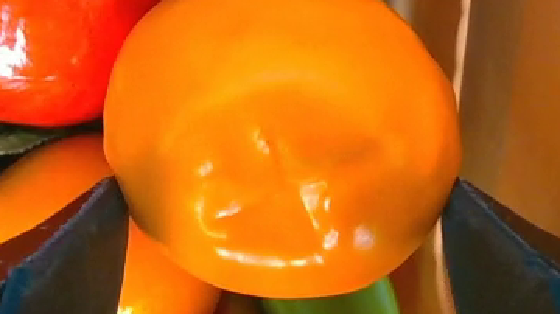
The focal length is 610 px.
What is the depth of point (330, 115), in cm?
11.2
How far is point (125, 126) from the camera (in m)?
0.122
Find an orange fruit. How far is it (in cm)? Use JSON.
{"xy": [282, 139], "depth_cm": 11.1}
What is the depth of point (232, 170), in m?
0.112
